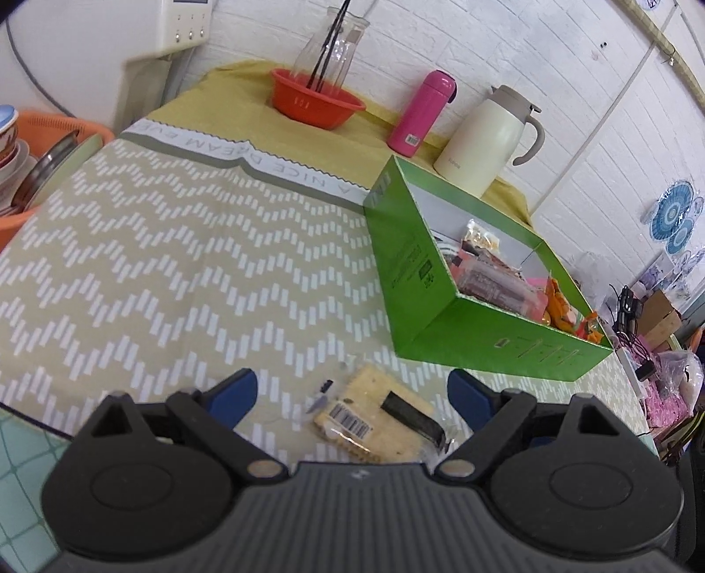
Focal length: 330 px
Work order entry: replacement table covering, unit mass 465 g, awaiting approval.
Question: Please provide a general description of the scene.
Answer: A gripper with two dark fingers is positioned above a table covered with a patterned cloth, with a small packaged item lying between the fingers. An open green box containing assorted packets stands nearby. Several household containers are arranged towards the back, against a white brick wall.

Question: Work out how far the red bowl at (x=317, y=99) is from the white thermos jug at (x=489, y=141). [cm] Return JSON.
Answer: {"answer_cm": 36.7}

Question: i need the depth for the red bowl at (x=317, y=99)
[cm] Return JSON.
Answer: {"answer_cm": 45.3}

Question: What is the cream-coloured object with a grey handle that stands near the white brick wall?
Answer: A thermos jug.

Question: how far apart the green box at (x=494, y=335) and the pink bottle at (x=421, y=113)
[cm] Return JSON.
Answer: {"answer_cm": 53.3}

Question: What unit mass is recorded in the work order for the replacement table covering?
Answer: The recorded unit mass is 465 g.

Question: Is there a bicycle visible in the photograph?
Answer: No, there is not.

